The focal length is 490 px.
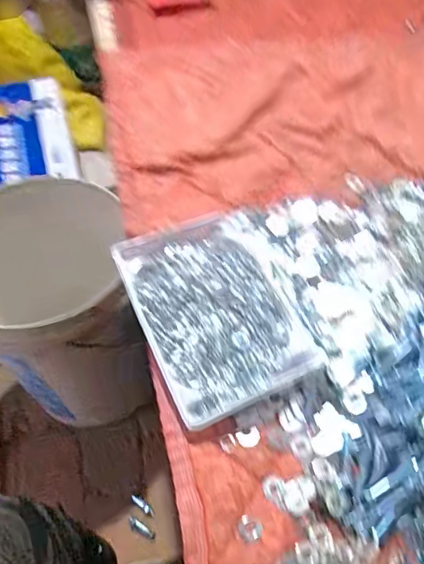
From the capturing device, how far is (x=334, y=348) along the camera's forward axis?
504 millimetres

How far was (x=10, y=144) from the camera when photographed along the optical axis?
102.5 centimetres

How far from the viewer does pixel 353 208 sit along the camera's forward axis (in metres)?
0.641

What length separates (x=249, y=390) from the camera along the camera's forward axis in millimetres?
476

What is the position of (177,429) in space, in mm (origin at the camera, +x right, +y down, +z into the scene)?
(-33, 151, 464)

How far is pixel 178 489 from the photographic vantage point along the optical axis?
436mm

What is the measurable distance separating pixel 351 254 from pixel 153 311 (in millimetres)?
233

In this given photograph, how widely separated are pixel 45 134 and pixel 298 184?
586 millimetres

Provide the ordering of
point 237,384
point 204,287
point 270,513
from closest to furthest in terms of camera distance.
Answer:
1. point 270,513
2. point 237,384
3. point 204,287

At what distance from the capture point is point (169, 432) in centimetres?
46.4

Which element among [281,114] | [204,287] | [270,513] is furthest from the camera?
[281,114]

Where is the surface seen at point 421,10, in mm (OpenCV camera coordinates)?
(316, -377, 831)

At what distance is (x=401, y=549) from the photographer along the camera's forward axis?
0.383 metres

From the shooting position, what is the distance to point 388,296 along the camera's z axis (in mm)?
523

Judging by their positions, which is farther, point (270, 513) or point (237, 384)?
point (237, 384)

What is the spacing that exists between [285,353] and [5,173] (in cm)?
72.8

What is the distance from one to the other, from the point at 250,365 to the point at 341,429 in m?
0.112

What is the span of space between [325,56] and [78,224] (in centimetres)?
49.4

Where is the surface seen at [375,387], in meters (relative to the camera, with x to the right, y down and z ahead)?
(0.162, 0.109, 0.462)

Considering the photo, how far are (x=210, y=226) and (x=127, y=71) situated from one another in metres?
0.282

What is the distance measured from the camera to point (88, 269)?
1.006 meters

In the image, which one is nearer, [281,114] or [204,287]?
[204,287]
